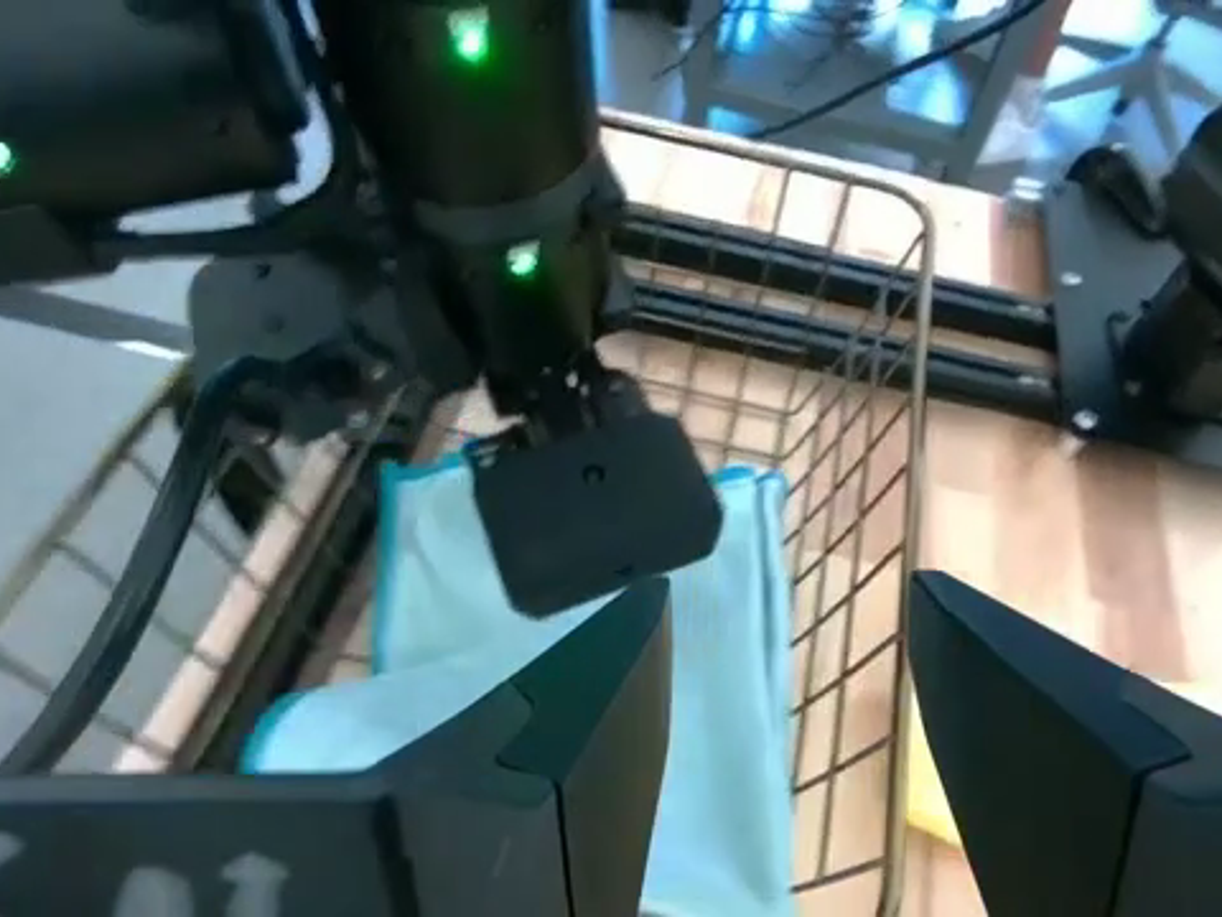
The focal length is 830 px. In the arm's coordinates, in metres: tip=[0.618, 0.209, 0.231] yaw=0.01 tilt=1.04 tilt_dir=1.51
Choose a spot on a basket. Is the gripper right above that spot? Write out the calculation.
Basket: at (258, 632)
Going straight down, the gripper lands: below the image
Offset right in the image ~ -0.156 m
Offset up in the image ~ 0.090 m
Image right, in the arm's axes = (cos(yaw), sin(yaw)) = (cos(0.01), sin(0.01)) = (1.000, 0.010)
Image up, in the arm's axes = (-sin(yaw), cos(yaw)) = (-0.010, 1.000)
Move = offset right * image right + offset up * image up = -0.156 * (1.000, 0.010) + 0.090 * (-0.010, 1.000) = (-0.157, 0.088) m
Goal = tip + move = (0.618, 0.209) + (-0.157, 0.088) = (0.461, 0.297) m
Length of the move = sqrt((-0.157)**2 + 0.088**2) = 0.180 m
Lined up (within 0.02 m)? 0.180 >= 0.02, so no
